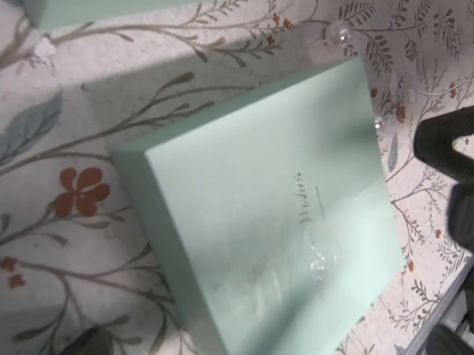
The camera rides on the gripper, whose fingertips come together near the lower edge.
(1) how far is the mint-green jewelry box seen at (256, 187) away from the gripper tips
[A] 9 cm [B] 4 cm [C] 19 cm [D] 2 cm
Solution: [B]
